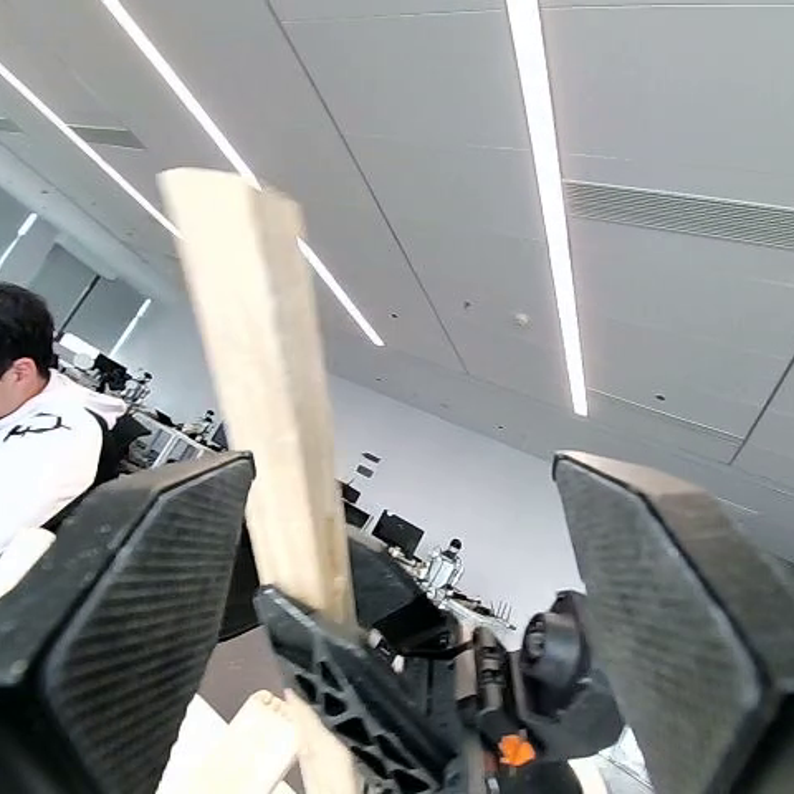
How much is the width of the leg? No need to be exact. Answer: about 1 inch
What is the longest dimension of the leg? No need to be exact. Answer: about 5 inches
